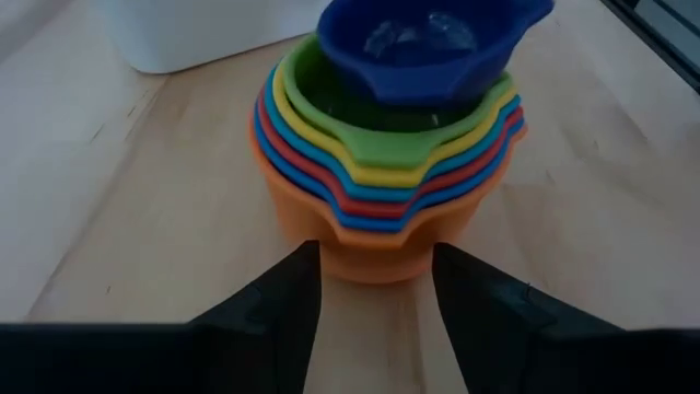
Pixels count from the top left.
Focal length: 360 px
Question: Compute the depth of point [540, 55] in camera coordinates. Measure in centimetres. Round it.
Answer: Roughly 25 centimetres.

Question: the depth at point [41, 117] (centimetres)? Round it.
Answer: About 19 centimetres from the camera.

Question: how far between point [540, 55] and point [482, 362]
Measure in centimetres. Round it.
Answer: It's about 25 centimetres.

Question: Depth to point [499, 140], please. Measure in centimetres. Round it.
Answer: That's 10 centimetres.

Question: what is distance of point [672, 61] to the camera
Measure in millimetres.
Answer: Approximately 251 millimetres.

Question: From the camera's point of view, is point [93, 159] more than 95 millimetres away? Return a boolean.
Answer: true

